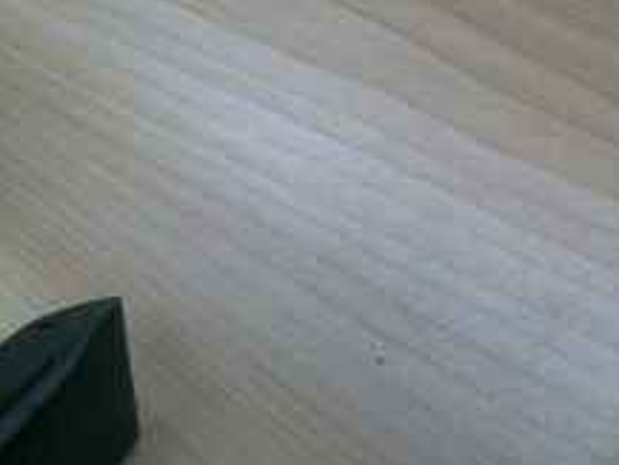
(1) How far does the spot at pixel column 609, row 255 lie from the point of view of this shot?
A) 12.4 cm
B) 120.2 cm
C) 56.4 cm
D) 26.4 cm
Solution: A)
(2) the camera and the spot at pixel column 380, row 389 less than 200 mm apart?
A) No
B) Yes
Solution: B)
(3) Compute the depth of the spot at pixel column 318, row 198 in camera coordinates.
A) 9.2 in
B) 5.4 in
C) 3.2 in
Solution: B)
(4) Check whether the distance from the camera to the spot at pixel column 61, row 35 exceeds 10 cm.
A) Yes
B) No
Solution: A)
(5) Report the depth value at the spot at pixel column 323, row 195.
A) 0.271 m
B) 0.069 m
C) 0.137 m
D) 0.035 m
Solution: C)
